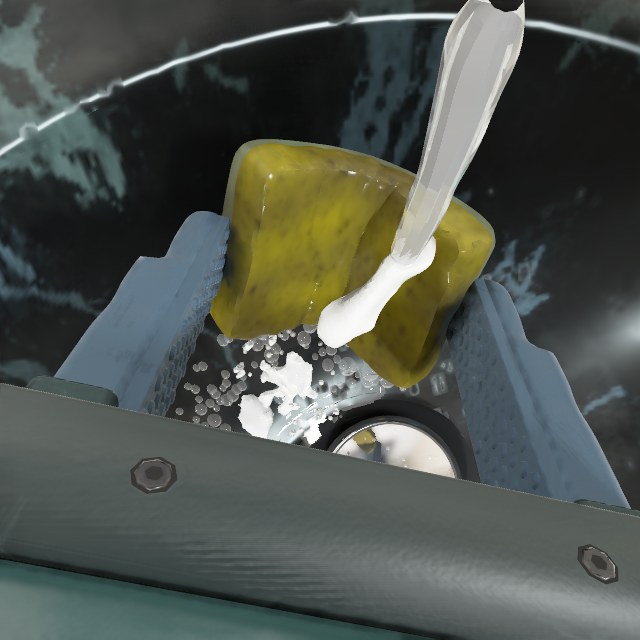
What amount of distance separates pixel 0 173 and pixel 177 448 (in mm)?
124

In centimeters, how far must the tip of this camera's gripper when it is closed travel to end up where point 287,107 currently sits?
6.6

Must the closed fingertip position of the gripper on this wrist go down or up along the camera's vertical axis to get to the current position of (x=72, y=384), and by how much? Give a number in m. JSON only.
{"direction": "down", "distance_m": 0.021}

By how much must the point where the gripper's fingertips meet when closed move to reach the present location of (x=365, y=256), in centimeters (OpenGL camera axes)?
(0.6, 0.6, -0.4)

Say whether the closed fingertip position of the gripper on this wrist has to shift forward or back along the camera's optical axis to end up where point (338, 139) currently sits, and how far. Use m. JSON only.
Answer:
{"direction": "forward", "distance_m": 0.042}

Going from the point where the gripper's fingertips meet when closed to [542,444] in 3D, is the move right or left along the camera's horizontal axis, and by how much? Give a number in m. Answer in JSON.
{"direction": "right", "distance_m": 0.033}

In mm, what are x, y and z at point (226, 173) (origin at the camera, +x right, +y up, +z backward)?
(-32, 50, -188)

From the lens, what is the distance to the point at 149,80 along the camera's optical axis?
0.515 ft

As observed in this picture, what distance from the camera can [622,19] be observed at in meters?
0.17

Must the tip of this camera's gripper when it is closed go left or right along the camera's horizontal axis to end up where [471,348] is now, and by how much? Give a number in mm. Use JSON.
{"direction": "right", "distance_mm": 30}

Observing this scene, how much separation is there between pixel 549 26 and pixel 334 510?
6.92 inches

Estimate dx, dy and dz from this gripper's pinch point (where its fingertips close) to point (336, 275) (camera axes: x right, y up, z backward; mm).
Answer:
(-2, 1, -8)

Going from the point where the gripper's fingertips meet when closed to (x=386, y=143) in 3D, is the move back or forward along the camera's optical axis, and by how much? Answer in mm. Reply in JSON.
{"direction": "forward", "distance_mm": 47}

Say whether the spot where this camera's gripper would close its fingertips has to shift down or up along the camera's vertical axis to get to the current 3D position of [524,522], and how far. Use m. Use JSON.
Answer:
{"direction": "down", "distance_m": 0.035}

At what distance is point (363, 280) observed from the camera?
6.30 inches

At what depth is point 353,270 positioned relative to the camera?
160mm

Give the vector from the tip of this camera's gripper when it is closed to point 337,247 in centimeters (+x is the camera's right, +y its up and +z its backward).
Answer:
(-0.2, 0.9, -0.3)

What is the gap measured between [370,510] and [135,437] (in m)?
0.03

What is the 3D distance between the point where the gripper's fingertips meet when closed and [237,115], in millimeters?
67

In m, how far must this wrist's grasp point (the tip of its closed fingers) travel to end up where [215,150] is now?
0.07
